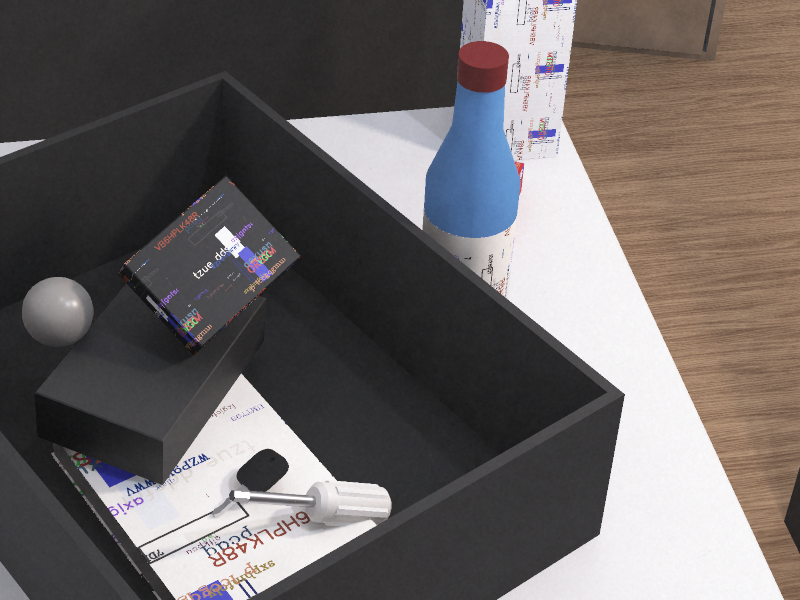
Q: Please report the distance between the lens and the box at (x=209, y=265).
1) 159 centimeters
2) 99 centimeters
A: 2
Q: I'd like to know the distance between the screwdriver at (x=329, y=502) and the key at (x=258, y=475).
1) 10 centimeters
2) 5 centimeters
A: 2
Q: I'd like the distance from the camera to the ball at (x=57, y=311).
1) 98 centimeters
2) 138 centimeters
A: 1
